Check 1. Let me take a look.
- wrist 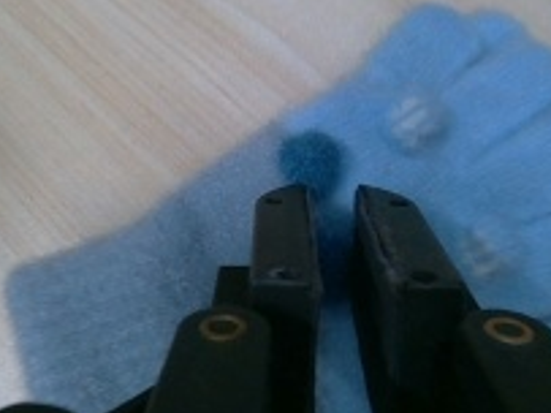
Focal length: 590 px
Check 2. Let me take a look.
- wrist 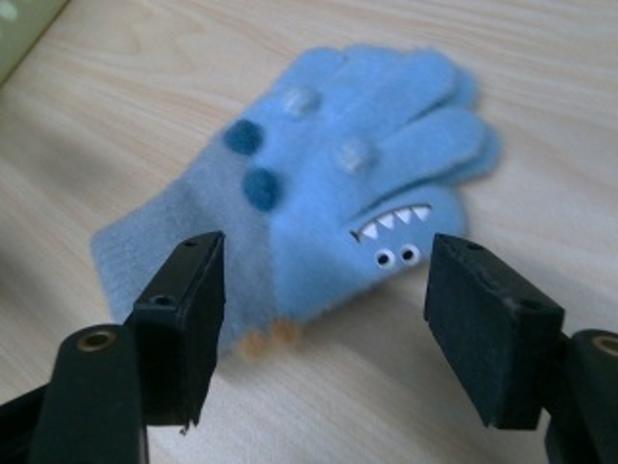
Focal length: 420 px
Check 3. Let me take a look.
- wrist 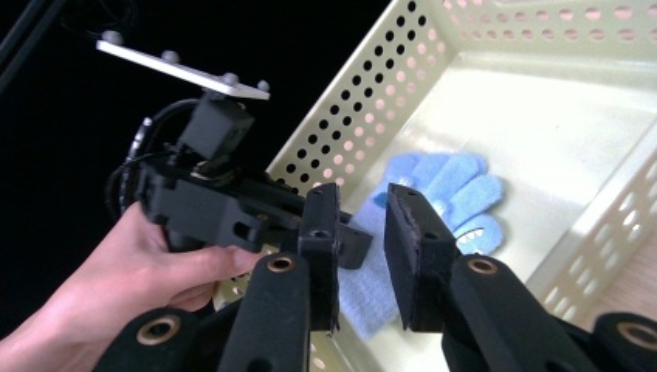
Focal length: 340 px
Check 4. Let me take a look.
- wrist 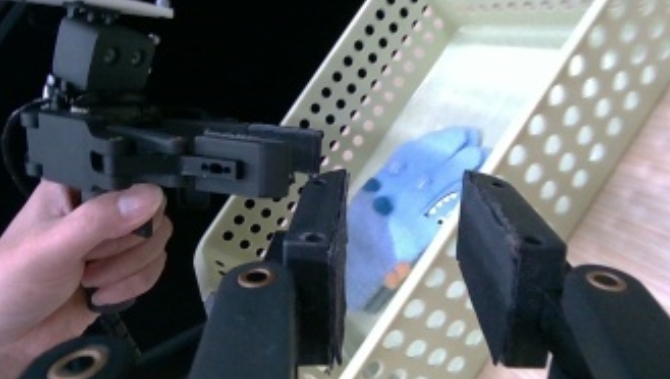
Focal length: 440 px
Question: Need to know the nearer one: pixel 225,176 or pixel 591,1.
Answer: pixel 225,176

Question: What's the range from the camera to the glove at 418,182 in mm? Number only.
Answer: 287

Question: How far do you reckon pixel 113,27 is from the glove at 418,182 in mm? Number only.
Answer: 195

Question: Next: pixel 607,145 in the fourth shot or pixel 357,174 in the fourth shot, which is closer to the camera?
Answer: pixel 607,145 in the fourth shot

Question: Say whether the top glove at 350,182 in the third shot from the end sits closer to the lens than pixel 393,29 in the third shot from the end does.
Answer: yes

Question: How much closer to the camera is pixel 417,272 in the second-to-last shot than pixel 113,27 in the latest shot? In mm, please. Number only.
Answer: 158

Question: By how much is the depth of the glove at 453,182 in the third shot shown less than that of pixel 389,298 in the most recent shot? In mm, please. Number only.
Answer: 54

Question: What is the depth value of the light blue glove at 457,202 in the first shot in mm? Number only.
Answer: 108

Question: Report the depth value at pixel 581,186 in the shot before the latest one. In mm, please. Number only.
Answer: 187

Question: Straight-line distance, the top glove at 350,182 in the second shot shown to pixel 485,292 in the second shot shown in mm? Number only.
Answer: 71

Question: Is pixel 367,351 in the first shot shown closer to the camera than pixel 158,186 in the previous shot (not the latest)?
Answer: yes

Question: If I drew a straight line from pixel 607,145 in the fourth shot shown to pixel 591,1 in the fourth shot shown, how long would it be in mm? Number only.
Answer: 101

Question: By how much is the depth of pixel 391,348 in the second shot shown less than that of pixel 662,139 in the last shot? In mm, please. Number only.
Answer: 75

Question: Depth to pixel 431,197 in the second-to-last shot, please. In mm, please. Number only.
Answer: 230

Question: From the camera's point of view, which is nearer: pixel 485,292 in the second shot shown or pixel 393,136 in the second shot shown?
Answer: pixel 485,292 in the second shot shown

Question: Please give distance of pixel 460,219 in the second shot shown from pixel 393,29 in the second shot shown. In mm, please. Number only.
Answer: 88

